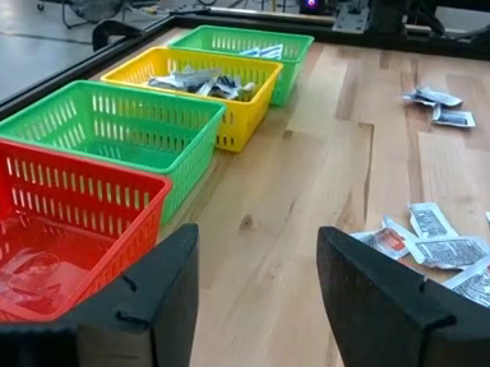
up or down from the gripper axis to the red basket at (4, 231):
Down
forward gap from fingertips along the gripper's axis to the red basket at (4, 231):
18 cm
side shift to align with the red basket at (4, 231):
Left: 18 cm
